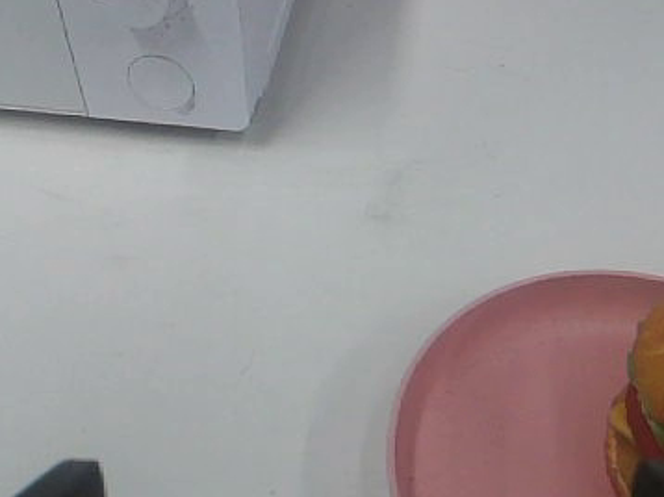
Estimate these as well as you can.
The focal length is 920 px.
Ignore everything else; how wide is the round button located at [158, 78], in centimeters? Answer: Approximately 3.5 cm
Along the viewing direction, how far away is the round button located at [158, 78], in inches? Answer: Approximately 19.7 in
